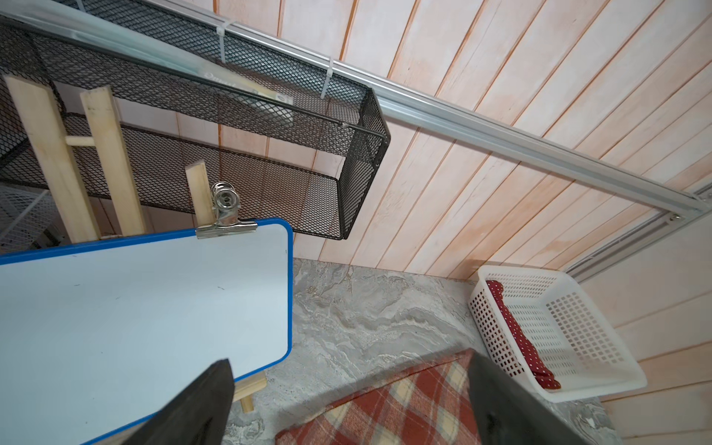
farther from lens, the whiteboard at (135, 308) or pixel (154, 124)	Pixel (154, 124)
distance camera to pixel (418, 266)	24.5 inches
estimated depth of pixel (603, 412)	22.4 inches
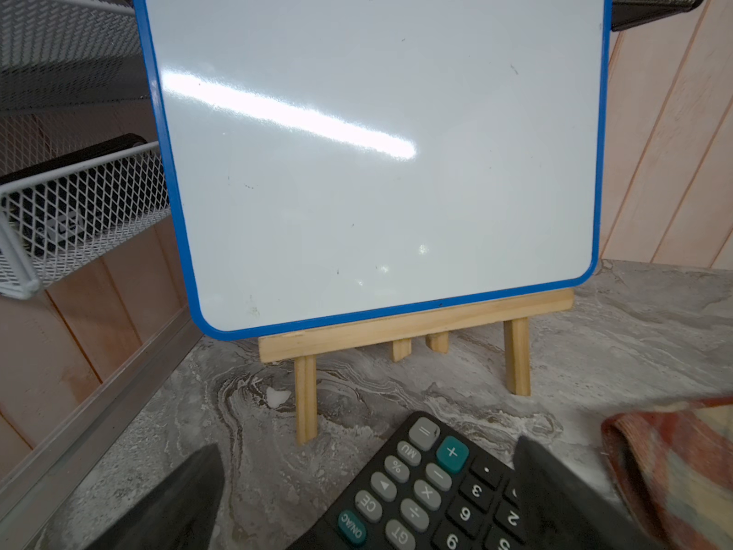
farther from lens, pixel (489, 170) or pixel (451, 467)	Pixel (489, 170)
distance camera to the small wooden easel at (410, 323)	7.9 inches
estimated depth of pixel (433, 159)	8.0 inches
